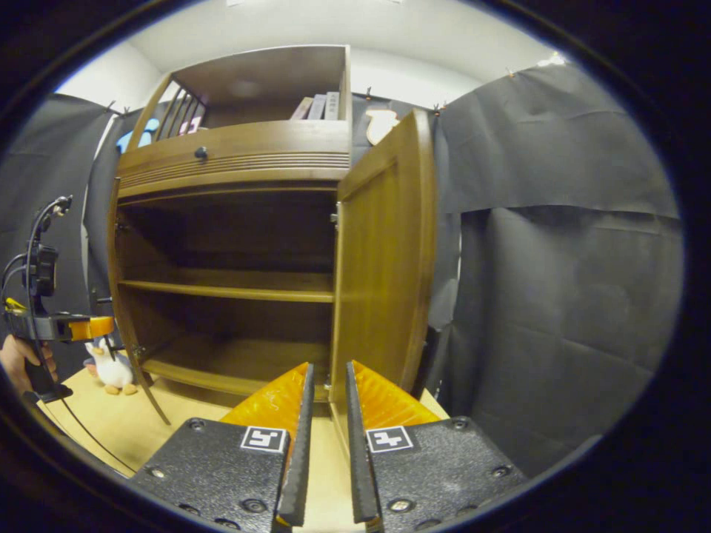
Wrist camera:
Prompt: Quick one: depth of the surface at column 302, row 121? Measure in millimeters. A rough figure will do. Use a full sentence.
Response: The camera depth at the surface at column 302, row 121 is 376 mm.

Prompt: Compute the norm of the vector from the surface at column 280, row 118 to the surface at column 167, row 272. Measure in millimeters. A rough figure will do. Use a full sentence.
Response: Measured point to point, the surface at column 280, row 118 and the surface at column 167, row 272 are 715 mm apart.

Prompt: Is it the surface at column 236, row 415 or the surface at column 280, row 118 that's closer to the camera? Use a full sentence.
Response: Comparing the surface at column 236, row 415 with the surface at column 280, row 118, the nearer to the camera is the surface at column 236, row 415.

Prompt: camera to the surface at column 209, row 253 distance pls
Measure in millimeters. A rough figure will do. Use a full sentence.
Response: From the viewpoint of this photo, the surface at column 209, row 253 is 663 mm away.

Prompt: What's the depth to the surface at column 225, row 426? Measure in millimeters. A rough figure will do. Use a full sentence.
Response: Relative to the camera, the surface at column 225, row 426 sits at a depth of 58 mm.

